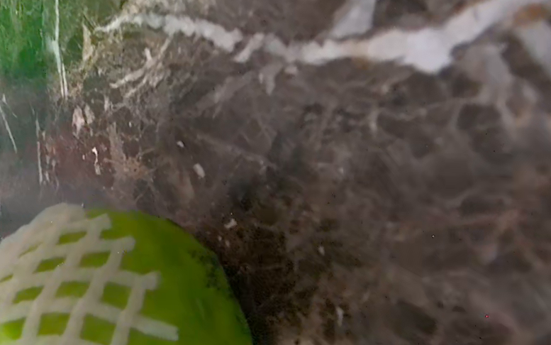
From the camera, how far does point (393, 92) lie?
0.102 m

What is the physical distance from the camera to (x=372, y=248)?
10.9 cm

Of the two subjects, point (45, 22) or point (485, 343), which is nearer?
point (485, 343)

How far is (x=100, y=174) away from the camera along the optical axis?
8.01 inches

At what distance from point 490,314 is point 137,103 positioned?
4.96 inches

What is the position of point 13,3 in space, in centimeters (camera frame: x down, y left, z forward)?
(-10.1, 16.5, 27.2)

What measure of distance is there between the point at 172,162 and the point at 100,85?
0.200 ft

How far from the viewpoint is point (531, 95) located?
0.086 m

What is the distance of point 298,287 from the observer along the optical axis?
125mm

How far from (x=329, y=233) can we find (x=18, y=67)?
0.255 meters

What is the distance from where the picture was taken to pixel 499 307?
0.305ft

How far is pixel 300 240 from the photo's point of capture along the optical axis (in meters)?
0.123

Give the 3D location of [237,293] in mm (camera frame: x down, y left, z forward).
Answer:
(33, 12, 142)

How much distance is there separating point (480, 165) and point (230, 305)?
0.068 meters

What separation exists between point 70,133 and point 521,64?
196 mm

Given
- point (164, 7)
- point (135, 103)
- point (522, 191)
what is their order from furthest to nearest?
point (135, 103), point (164, 7), point (522, 191)

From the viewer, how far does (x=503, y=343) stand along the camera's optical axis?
0.306 feet

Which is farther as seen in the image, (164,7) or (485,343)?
(164,7)

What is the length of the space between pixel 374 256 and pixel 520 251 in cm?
2.7

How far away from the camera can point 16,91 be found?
0.291 metres

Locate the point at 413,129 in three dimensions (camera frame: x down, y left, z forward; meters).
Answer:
(-0.007, -0.024, 0.100)

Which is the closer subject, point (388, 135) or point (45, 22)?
point (388, 135)

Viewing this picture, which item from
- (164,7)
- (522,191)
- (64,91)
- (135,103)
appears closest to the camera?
(522,191)
